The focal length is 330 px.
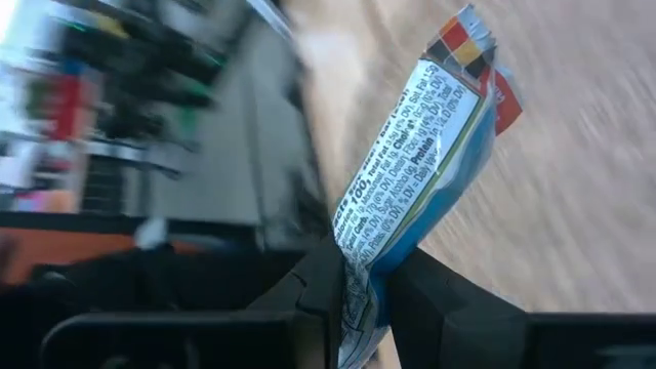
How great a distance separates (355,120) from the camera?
369mm

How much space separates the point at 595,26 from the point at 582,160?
0.086m

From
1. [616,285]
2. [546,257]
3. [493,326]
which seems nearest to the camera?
[493,326]

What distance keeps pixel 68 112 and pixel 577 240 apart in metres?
3.640

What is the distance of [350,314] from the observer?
0.089m

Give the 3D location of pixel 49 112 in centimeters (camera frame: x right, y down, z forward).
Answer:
(-247.8, -65.6, 290.5)

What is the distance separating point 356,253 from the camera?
86 mm

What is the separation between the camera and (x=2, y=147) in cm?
267.3

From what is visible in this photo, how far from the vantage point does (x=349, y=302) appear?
0.288ft

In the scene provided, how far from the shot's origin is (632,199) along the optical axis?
18.2 centimetres

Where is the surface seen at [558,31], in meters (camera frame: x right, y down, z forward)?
(0.154, -0.105, 0.222)

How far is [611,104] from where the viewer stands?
0.642 feet

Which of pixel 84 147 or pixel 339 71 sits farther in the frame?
pixel 84 147

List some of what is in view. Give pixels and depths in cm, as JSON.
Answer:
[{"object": "multicoloured granola bar", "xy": [415, 169], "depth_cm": 7.9}]

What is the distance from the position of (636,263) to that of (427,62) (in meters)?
0.186

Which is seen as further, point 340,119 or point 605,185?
point 340,119

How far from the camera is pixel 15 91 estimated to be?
290.0 centimetres

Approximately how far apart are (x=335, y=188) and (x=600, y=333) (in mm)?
345
